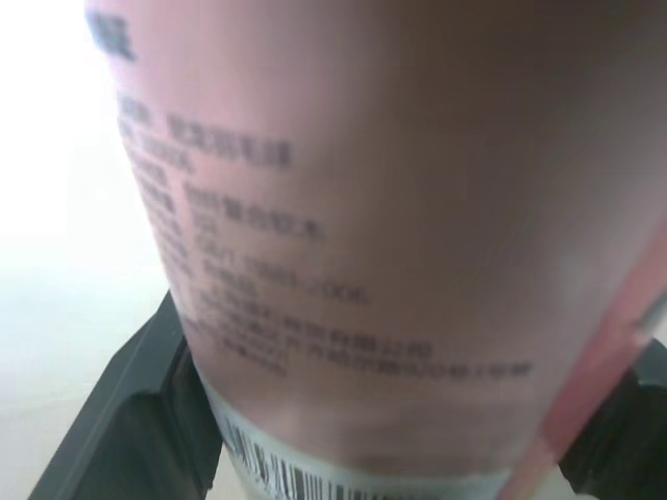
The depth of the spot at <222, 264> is 5.0 centimeters.
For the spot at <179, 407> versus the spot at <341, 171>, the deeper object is the spot at <179, 407>.
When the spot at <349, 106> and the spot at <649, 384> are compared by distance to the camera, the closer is the spot at <349, 106>.
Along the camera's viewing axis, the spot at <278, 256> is 4.6 centimeters out.
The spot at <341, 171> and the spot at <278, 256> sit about 1.3 centimeters from each other.
